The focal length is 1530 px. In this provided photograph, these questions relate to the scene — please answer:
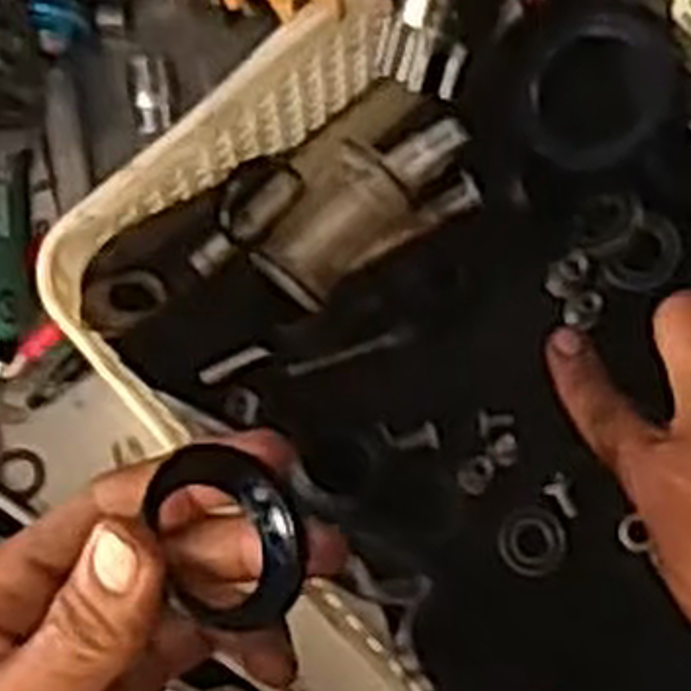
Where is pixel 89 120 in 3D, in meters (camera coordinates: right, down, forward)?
(-0.090, -0.079, 0.570)

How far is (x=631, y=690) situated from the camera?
534 mm

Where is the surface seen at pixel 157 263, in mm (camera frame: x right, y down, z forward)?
(-63, -27, 532)

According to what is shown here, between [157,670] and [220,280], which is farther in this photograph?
[220,280]

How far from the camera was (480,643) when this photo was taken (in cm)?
53.5

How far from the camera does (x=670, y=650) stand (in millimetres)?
537

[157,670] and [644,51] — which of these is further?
[644,51]

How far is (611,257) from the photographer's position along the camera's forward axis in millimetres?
557

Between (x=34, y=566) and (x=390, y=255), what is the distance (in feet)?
0.648

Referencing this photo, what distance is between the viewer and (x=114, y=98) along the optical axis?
577 millimetres

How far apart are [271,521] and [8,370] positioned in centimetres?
17.9

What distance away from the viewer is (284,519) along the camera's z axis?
0.399m

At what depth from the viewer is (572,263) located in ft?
1.834

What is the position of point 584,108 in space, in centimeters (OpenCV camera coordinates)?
(8.8, -8.6, 57.2)

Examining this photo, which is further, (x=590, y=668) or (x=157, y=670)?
(x=590, y=668)

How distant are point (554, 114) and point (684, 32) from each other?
5.4 cm

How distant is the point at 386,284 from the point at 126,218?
0.097m

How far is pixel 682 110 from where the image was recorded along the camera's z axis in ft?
1.816

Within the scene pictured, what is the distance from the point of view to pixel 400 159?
552mm

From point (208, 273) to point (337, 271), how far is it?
0.044 m
